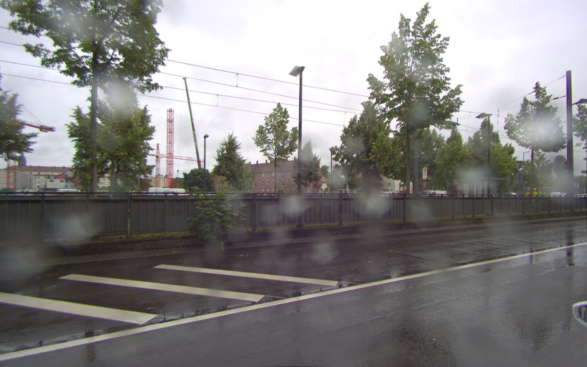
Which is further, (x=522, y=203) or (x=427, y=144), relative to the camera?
(x=427, y=144)

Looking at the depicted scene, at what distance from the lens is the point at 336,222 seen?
9221 mm

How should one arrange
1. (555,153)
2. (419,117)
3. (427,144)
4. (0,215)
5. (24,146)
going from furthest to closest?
(427,144), (24,146), (555,153), (419,117), (0,215)

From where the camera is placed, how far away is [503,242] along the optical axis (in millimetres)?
14149

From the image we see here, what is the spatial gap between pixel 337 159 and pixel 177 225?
36.4 m

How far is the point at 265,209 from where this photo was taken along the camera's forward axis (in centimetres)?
799

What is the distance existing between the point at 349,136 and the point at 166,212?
35408mm

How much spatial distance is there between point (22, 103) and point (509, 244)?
1390 inches

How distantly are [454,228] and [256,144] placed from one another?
13681 millimetres

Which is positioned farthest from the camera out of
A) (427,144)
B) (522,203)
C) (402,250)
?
(427,144)

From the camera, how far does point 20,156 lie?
23587 millimetres

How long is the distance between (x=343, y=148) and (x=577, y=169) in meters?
22.8

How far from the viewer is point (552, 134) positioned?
53.2 feet

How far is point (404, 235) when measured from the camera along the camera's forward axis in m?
9.65

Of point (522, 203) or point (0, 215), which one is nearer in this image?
point (0, 215)

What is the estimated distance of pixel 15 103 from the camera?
961 inches

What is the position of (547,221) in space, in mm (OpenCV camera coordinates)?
(12217, 1687, 14612)

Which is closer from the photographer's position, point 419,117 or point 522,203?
point 419,117

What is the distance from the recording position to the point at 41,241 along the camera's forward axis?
575 centimetres

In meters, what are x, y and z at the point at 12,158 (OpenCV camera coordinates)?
(-21.98, -2.00, 23.40)

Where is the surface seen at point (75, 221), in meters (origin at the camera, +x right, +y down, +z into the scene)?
(-4.35, 0.68, 5.94)

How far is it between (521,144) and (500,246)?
274 inches

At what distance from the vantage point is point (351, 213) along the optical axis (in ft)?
31.4
